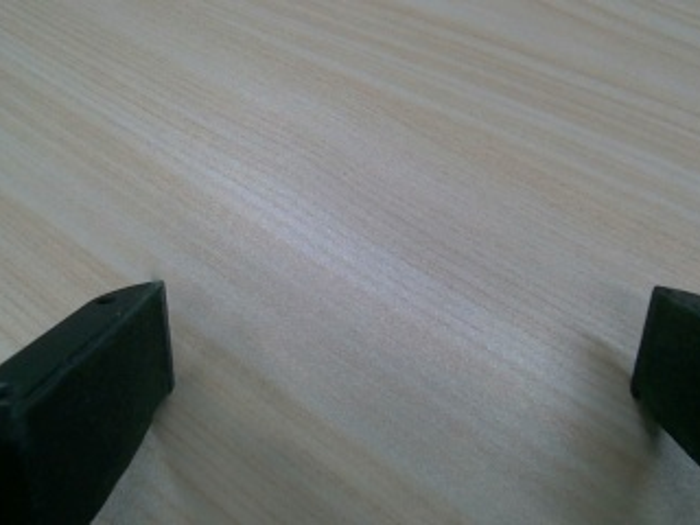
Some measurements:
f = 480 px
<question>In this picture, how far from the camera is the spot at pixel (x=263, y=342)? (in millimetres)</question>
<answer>105 mm from the camera.</answer>
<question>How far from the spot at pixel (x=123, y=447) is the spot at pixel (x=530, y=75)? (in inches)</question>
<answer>5.4 in or so.</answer>
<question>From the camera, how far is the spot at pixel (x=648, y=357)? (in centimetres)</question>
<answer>Roughly 8.1 cm from the viewpoint.</answer>
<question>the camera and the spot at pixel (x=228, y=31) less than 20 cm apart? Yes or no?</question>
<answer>yes</answer>
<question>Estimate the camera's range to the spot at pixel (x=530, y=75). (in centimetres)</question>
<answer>It's about 13.8 cm away.</answer>
